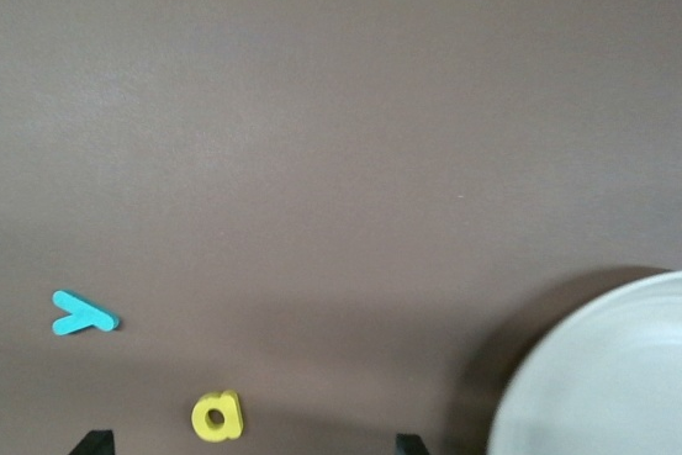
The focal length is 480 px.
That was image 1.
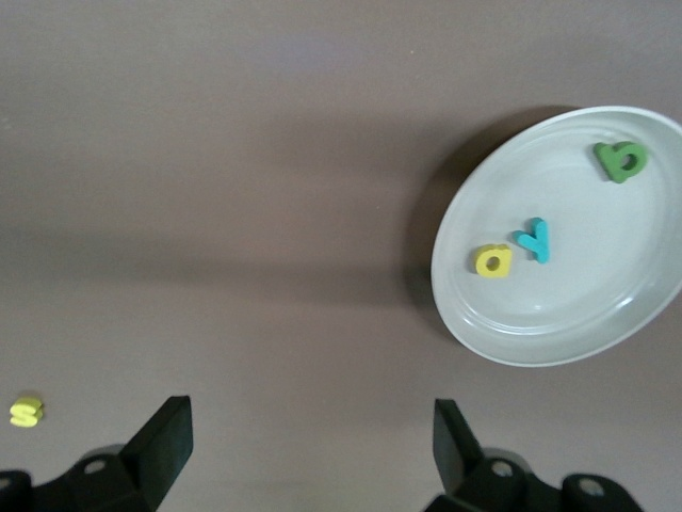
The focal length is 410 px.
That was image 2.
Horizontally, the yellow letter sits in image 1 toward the left.
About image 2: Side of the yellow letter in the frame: right.
